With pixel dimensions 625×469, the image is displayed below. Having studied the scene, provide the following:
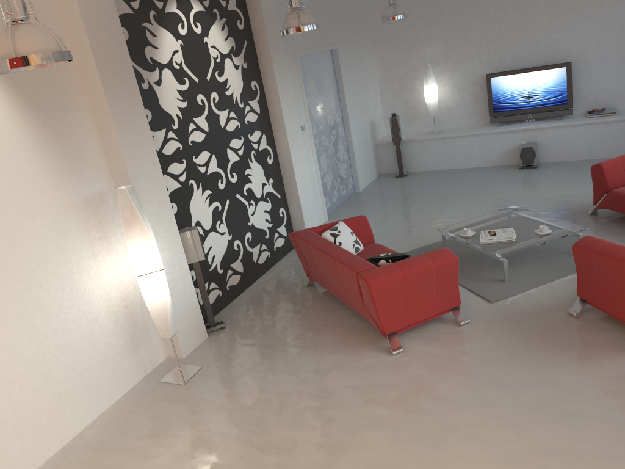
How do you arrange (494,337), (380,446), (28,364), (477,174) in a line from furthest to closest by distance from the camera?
(477,174)
(494,337)
(28,364)
(380,446)

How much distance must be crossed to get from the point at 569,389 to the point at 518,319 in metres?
1.03

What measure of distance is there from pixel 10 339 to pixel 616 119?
28.8 feet

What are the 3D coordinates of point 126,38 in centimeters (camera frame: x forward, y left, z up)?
(487, 168, 176)

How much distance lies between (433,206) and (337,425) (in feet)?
16.1

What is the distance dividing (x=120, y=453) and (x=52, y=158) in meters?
2.30

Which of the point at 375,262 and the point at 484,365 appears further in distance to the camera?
the point at 375,262

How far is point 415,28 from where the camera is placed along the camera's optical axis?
9.96 metres

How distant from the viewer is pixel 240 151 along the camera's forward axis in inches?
253

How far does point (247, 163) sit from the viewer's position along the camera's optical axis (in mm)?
6553

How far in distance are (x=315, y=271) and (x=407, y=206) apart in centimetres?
318

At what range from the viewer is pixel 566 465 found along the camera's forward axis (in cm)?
318

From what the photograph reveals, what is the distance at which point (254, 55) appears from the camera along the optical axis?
673 cm

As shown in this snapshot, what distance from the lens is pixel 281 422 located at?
4.02 metres

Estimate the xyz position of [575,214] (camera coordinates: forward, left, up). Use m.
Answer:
(6.83, -3.32, 0.26)

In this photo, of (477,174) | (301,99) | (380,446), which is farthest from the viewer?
(477,174)

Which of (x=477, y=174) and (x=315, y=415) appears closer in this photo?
(x=315, y=415)

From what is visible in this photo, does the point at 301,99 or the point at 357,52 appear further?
the point at 357,52

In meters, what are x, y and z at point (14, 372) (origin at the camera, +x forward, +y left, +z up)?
(3.89, 2.14, -0.99)

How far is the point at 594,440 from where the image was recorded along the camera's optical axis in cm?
331

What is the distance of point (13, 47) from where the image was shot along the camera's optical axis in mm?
2521

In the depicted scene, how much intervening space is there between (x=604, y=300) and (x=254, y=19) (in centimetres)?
493

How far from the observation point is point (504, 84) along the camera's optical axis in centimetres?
944
